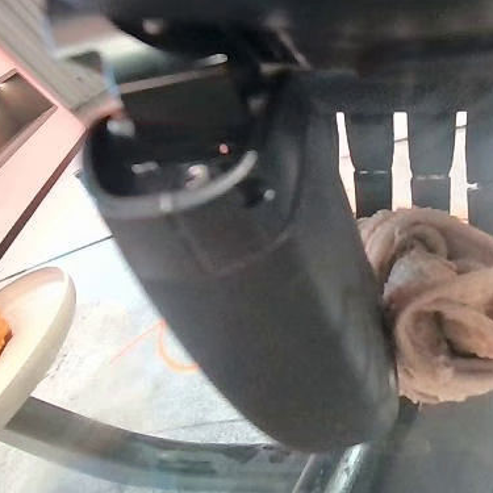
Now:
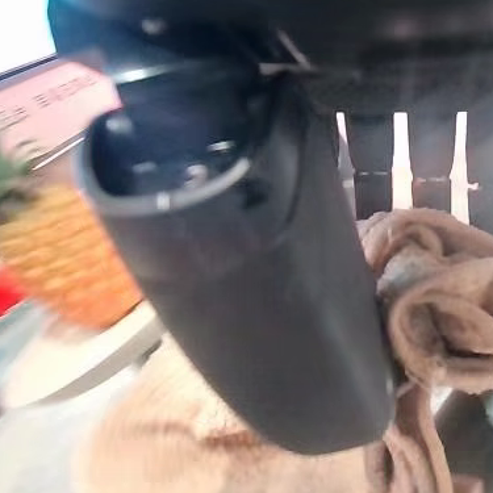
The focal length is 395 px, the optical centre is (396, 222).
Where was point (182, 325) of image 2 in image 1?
on the gripper
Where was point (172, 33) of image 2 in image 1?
on the gripper
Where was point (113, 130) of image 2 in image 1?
on the gripper
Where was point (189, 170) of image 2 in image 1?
on the gripper
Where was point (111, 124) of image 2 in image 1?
on the gripper
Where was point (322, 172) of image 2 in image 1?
on the gripper
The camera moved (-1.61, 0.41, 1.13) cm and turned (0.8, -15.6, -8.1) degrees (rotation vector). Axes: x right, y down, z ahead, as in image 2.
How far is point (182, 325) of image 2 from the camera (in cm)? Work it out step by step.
Same point in image 1: it moves with the camera, so can't triangulate
Estimated depth ~ 6.3 cm
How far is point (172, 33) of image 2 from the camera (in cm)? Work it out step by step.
Same point in image 1: it moves with the camera, so can't triangulate
Estimated depth ~ 5.1 cm
